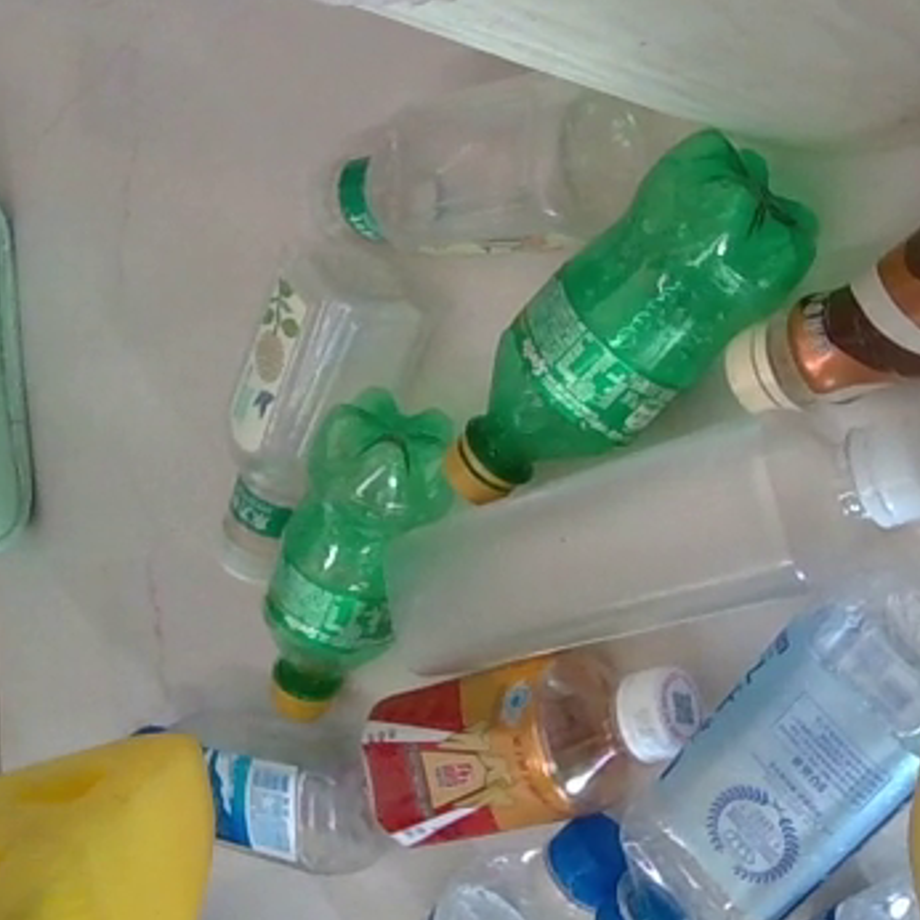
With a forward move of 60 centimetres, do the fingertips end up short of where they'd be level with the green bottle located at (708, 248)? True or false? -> false
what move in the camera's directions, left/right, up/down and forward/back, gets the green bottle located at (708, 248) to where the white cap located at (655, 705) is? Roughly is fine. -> left 1 centimetre, down 15 centimetres, forward 2 centimetres
